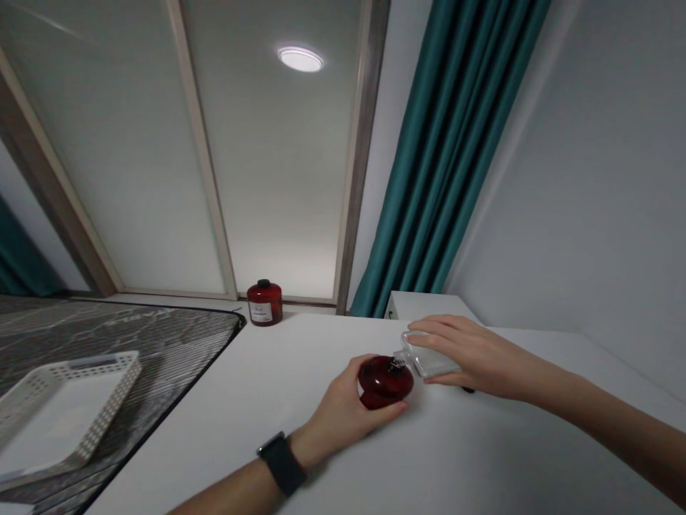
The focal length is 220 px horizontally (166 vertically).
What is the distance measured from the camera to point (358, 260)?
140.7 centimetres

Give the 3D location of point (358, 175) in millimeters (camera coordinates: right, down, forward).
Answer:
(82, -546, 1135)

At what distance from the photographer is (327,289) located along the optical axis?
175.0cm

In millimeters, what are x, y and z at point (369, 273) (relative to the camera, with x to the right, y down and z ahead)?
(167, 134, 1358)

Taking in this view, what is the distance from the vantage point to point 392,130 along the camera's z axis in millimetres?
1052

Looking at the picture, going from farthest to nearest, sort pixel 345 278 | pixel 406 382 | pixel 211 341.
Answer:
pixel 345 278 > pixel 211 341 > pixel 406 382

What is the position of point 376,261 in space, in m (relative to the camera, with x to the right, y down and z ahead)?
(0.196, 0.031, 1.282)

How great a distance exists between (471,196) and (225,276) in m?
1.788

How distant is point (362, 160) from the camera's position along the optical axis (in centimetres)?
110.4

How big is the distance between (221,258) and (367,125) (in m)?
1.437

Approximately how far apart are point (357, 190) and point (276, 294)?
89.2cm

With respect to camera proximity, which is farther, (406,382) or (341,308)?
(341,308)

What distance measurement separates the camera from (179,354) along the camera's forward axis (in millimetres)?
708

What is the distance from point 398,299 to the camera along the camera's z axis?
3.966 ft

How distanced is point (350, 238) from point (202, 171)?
945 millimetres

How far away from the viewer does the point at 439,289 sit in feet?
4.386

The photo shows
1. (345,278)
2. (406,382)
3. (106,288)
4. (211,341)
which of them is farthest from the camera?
(106,288)

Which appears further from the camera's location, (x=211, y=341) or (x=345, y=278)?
(x=345, y=278)

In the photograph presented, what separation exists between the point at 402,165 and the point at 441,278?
83.5cm

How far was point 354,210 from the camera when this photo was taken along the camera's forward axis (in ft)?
4.045

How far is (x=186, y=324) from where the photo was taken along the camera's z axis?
84.8 centimetres

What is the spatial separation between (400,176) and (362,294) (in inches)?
37.30
